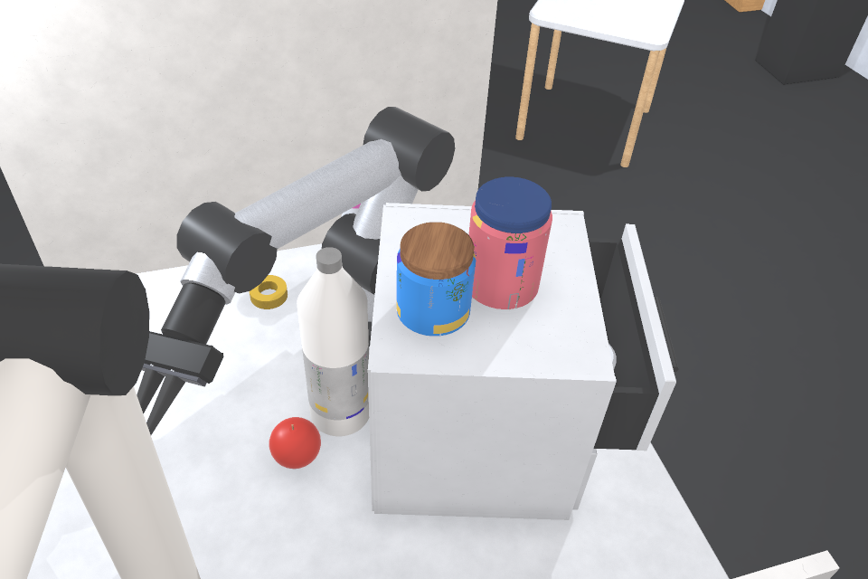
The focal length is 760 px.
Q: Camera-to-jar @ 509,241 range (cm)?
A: Roughly 79.0 centimeters.
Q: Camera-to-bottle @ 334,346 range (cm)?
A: Roughly 95.3 centimeters.
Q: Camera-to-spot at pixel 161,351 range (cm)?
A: Roughly 96.9 centimeters.
